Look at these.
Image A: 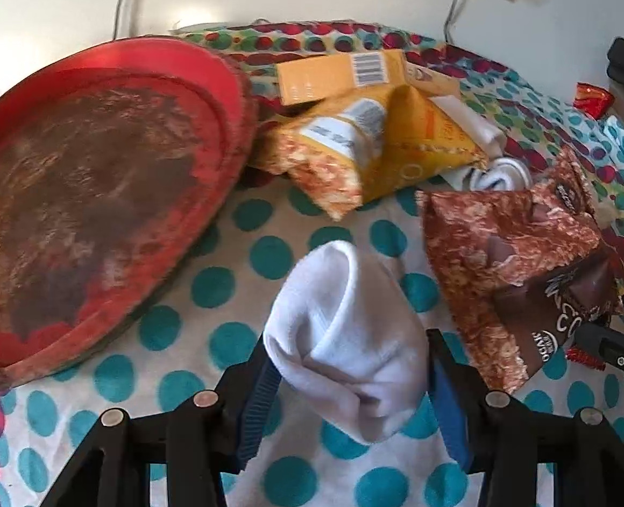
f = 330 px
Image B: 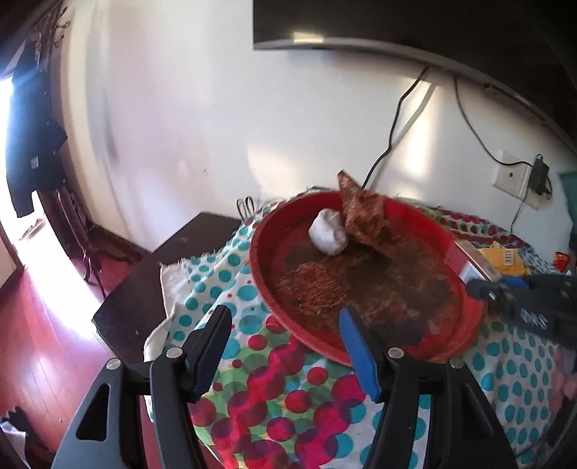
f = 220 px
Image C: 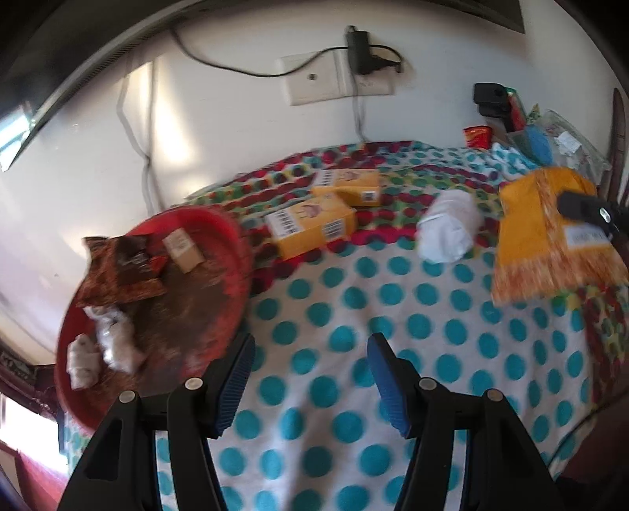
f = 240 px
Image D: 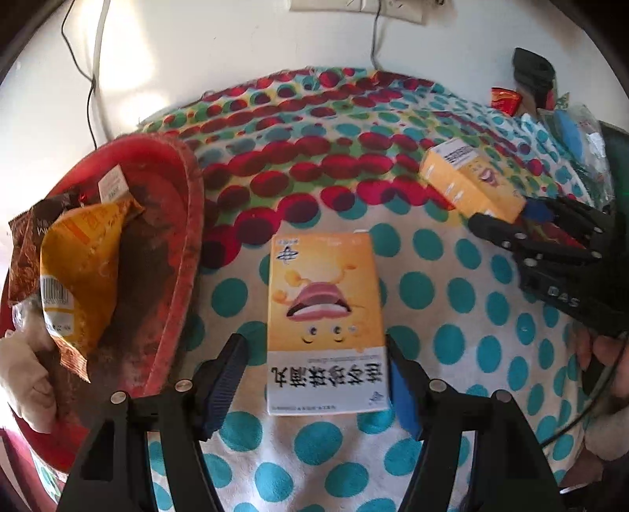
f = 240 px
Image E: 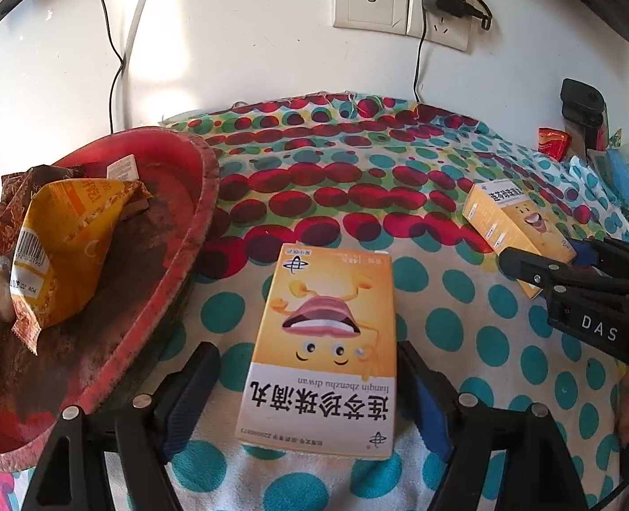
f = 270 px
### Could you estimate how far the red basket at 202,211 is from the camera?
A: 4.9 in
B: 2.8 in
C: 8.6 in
A

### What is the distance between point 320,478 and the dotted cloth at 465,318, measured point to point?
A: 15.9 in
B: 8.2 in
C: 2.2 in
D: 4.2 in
D

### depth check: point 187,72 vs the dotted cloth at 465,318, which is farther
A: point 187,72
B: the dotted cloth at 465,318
A

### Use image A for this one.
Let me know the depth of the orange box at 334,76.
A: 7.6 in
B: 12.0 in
A

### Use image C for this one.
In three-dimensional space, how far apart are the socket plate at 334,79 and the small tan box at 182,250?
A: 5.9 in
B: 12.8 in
B

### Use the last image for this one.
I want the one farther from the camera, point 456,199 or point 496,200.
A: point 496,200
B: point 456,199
B

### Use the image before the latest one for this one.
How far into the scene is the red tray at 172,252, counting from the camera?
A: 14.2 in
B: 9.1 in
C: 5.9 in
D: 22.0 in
C

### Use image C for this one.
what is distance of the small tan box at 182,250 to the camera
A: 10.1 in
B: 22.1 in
A

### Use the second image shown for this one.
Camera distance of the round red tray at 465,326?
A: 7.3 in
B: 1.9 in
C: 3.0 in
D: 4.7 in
A

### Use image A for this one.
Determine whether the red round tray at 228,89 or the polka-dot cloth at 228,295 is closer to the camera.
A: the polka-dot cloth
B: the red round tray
A

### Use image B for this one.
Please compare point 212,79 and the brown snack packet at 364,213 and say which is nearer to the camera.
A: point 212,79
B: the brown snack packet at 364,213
B

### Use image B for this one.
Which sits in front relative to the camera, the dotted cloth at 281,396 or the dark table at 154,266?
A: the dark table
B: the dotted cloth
B

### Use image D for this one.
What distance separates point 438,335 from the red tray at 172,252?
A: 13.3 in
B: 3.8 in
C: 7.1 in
C

